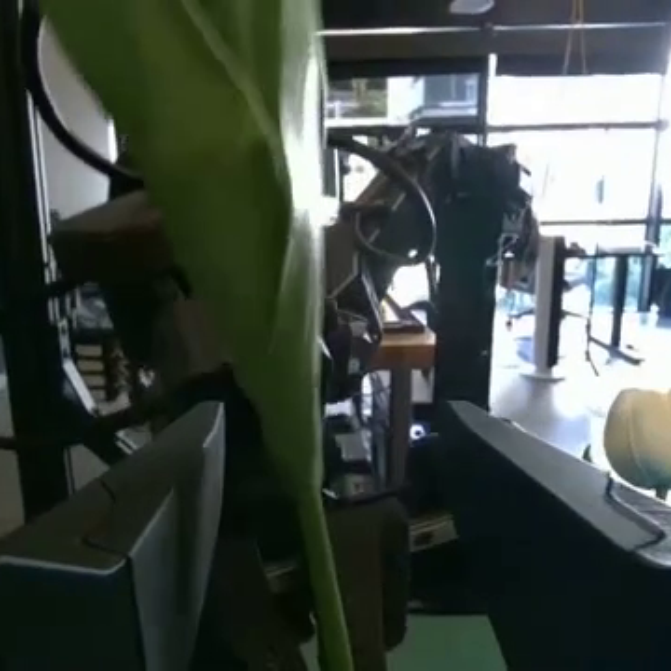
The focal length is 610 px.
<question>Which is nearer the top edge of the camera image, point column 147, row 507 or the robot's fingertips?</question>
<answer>The robot's fingertips</answer>
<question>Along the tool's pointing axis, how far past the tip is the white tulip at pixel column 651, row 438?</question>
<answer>12.3 centimetres</answer>
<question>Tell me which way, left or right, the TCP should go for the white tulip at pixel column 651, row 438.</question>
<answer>Right</answer>
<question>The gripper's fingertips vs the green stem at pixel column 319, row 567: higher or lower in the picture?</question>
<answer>Higher</answer>
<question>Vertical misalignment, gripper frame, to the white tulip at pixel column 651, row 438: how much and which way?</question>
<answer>7.5 centimetres down</answer>
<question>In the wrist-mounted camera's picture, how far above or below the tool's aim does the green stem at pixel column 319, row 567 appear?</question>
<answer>2.6 centimetres down</answer>
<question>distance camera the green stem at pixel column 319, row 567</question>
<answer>11.3 centimetres</answer>
